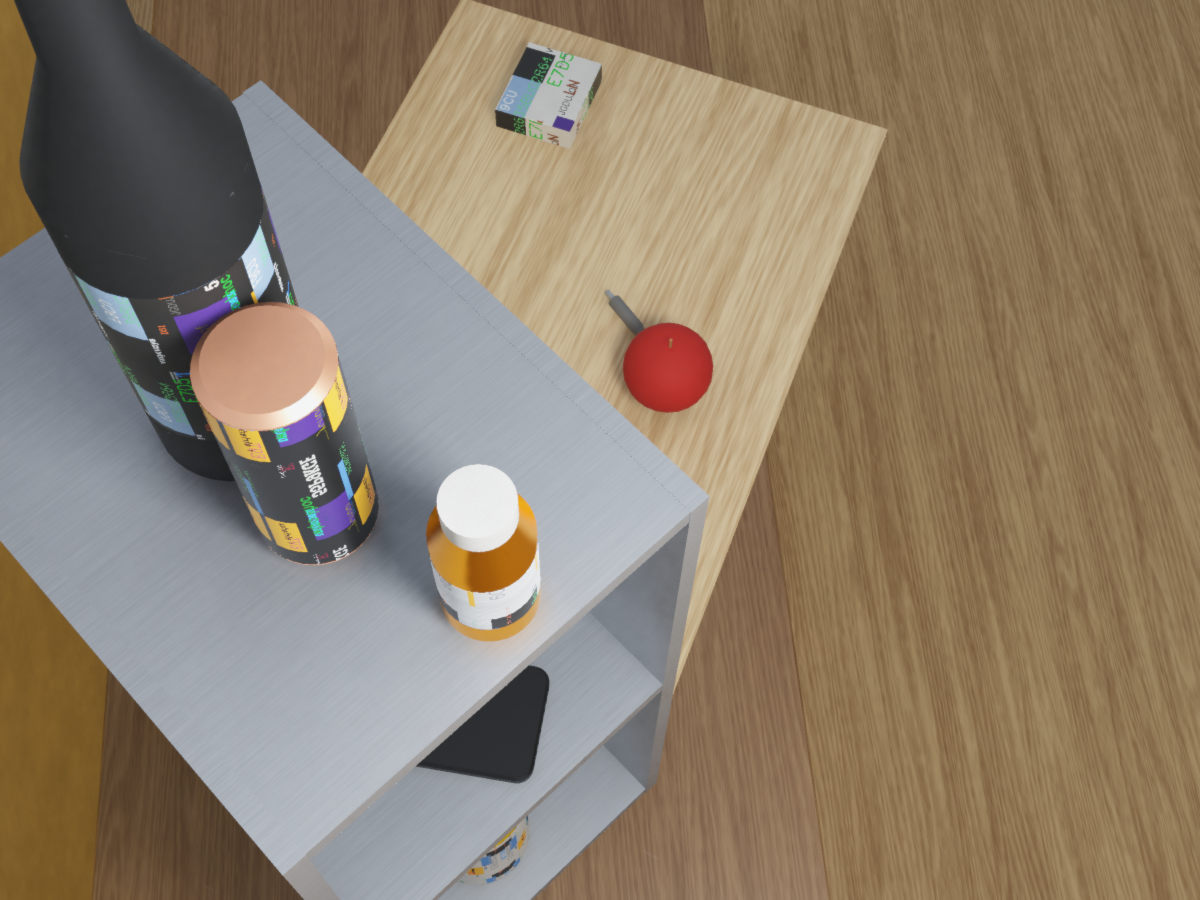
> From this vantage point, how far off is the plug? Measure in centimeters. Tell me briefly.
Somewhere near 128.6cm.
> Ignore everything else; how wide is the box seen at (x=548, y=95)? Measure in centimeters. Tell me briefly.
7.7cm or so.
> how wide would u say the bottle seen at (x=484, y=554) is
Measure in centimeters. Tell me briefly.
About 4.2cm, judging by the image.
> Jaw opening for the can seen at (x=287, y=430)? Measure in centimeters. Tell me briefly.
Around 5.1cm, I'd say.
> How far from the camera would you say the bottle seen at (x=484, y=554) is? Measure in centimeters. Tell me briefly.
Close to 56.9cm.
